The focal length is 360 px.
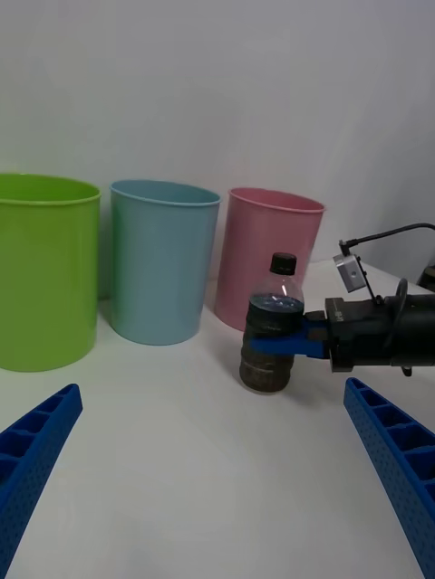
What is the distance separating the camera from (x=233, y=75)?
570mm

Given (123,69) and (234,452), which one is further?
(123,69)

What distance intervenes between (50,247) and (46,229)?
2.0cm

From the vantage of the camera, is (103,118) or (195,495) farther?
(103,118)

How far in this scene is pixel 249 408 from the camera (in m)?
0.421

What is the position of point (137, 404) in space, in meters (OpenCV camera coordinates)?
(-0.089, 0.128, 0.400)

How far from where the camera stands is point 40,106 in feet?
1.447

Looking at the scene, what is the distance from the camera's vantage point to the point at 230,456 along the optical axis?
14.12 inches

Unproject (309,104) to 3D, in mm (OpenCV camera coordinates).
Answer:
(182, -366, 692)

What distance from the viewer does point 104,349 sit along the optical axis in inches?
18.93

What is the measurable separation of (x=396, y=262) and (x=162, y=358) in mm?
1023

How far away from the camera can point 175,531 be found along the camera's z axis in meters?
0.287

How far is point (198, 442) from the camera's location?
0.368m

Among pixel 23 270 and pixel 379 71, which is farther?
pixel 379 71

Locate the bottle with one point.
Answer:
(272,312)

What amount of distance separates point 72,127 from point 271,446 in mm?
468

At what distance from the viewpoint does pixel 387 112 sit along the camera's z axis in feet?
2.761

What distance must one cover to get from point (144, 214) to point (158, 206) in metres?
0.021
